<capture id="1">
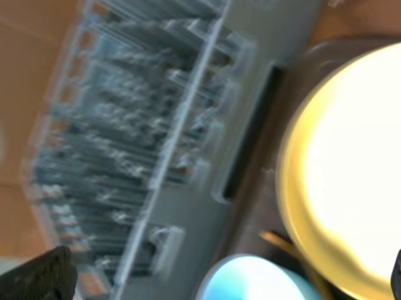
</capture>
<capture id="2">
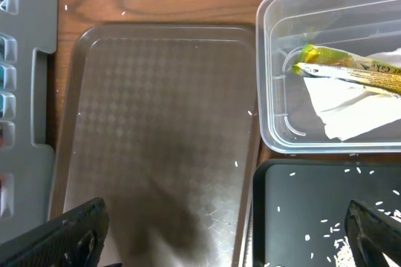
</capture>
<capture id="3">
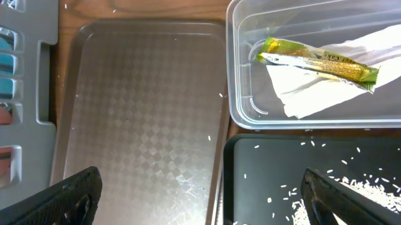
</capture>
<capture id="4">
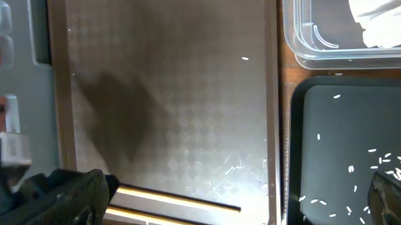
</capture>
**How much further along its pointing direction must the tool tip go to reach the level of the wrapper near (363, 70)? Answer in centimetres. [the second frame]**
17.8 centimetres forward.

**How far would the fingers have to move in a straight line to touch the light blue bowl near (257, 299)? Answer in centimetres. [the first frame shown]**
22.5 centimetres, roughly.

